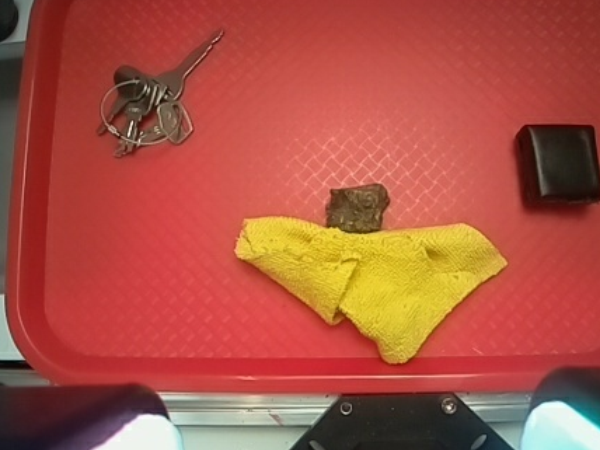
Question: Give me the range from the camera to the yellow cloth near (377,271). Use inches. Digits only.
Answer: 11.1

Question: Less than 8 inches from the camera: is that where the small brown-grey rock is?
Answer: No

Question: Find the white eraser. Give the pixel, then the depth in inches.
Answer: No white eraser in view

